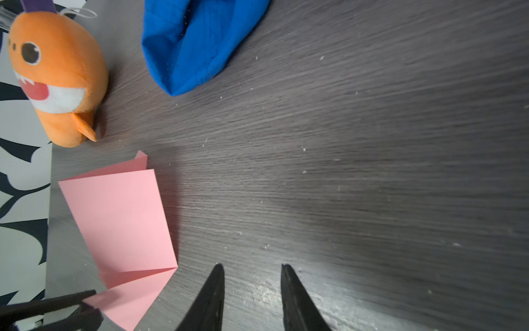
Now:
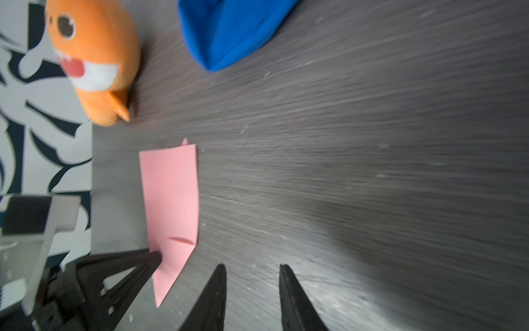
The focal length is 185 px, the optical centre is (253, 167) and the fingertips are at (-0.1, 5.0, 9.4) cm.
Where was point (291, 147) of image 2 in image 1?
[242, 156]
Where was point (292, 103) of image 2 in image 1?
[241, 120]
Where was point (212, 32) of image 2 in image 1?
[173, 64]
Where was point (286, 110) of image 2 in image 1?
[237, 126]
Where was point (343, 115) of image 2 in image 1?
[277, 128]
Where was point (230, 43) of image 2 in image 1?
[188, 72]
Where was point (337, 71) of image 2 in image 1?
[271, 95]
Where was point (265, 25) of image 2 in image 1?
[216, 59]
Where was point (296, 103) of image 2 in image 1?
[243, 120]
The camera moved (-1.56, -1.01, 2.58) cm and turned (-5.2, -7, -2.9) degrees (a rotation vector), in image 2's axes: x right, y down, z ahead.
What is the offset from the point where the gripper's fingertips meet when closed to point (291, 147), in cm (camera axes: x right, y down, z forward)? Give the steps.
Same point in image 1: (242, 156)
Lens distortion: small
Without the rotation = (242, 156) rotated by (5.2, 7, 2.9) degrees = (266, 139)
Parallax in x = 266 - 291 = -25 px
Pixels from centre = 266 - 253 = 13 px
Depth = (focal length * move right - pixels from centre * move ahead) / parallax = (185 * (-1.56) - 13 * 2.58) / (-25) = (-288.6 - 33.54) / (-25) = -322.14 / (-25) = 12.9 cm
Right of the camera = (x - centre x) * depth / focal length = (291 - 253) * 12.9 / 185 = 2.6 cm
Down from the camera = (y - centre y) * depth / focal length = (147 - 167) * 12.9 / 185 = -1.4 cm
From the fingertips = (right, down, depth) - fingertips = (2.6, -1.4, 12.9) - (-0.1, 5.0, 9.4) = (2.7, -6.4, 3.5) cm
Between the fingers? no
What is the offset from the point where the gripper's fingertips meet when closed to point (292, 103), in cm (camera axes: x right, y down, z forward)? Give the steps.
Same point in image 1: (241, 120)
Lens distortion: small
Without the rotation = (241, 120) rotated by (5.2, 7, 2.9) degrees = (267, 102)
Parallax in x = 267 - 292 = -25 px
Pixels from centre = 267 - 253 = 14 px
Depth = (focal length * move right - pixels from centre * move ahead) / parallax = (185 * (-1.56) - 14 * 2.58) / (-25) = (-288.6 - 36.12) / (-25) = -324.72 / (-25) = 13.0 cm
Right of the camera ≈ 2.7 cm
Down from the camera ≈ -4.2 cm
From the fingertips = (right, down, depth) - fingertips = (2.7, -4.2, 13.0) - (-0.1, 5.0, 9.4) = (2.8, -9.2, 3.6) cm
Between the fingers? no
